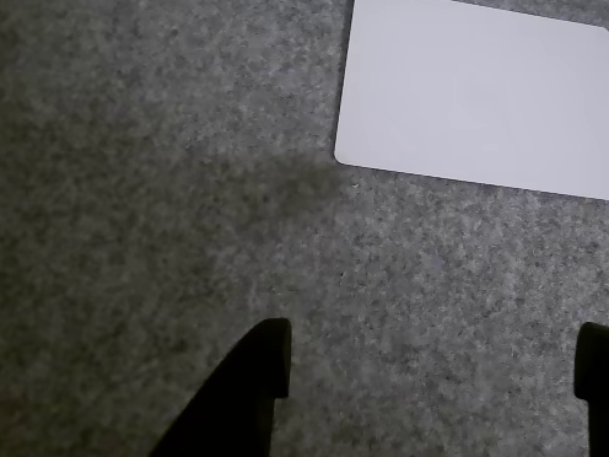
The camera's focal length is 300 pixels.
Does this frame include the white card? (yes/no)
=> yes
